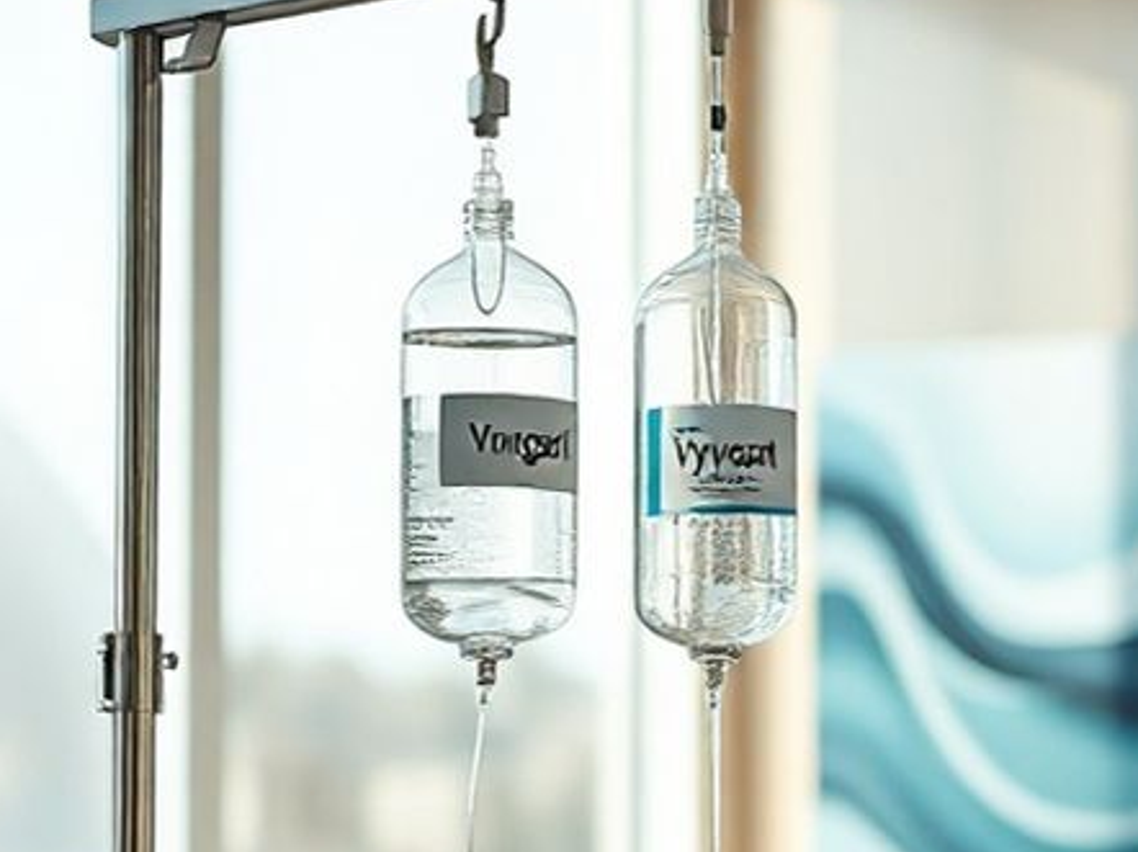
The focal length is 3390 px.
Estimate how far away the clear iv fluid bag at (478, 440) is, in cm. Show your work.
Opposite edges: (488, 136), (488, 681)
Real size ≈ 29.7 cm
Size in the image = 681 − 136 = 545 px
Distance = focal length × real size ÷ size in the image = 3390 × 29.7 ÷ 545 = 184.7 cm
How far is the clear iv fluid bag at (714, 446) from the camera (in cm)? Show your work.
Opposite edges: (718, 173), (714, 661)
Real size ≈ 26.7 cm
Size in the image = √((718 − 714)² + (661 − 173)²) = 488 px
Distance = focal length × real size ÷ size in the image = 3390 × 26.7 ÷ 488 = 185.5 cm
